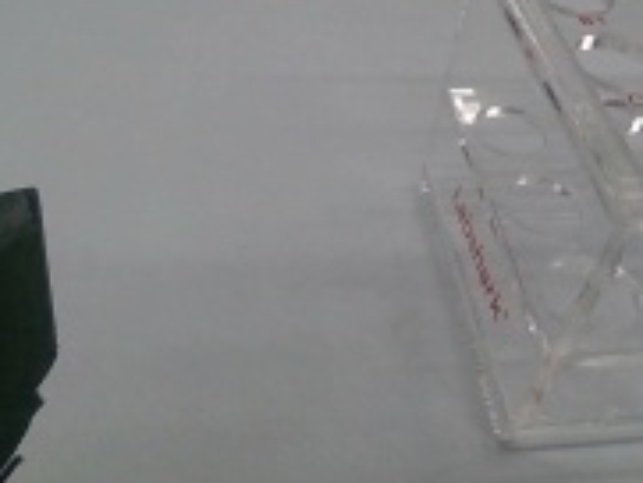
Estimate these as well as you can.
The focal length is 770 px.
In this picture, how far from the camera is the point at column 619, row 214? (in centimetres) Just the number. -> 12
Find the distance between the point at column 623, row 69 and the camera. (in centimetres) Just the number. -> 14
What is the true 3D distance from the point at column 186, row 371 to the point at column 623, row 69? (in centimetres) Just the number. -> 11
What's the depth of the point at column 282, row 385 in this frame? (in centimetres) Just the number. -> 17
